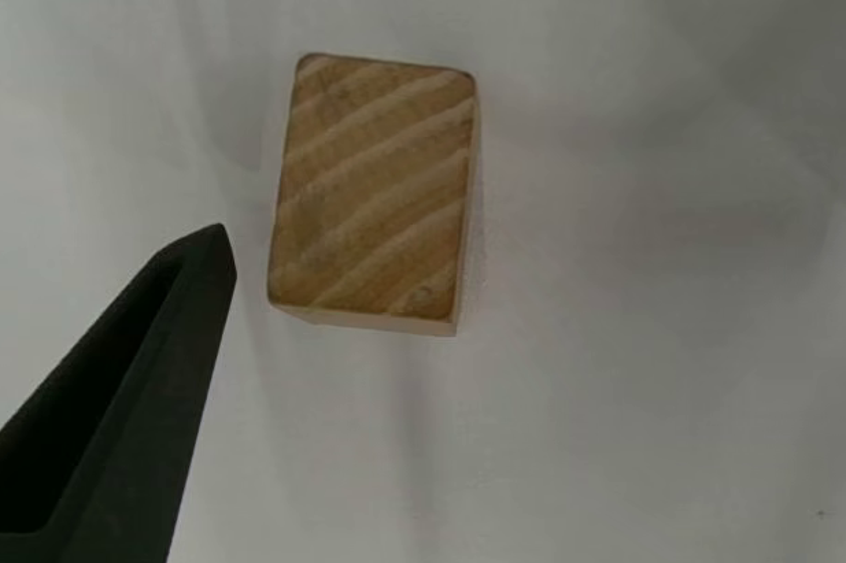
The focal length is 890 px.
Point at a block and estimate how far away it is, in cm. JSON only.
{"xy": [373, 191], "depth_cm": 12.0}
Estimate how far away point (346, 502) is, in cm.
18.1
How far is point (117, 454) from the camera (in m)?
0.083
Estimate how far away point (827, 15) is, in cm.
11.5
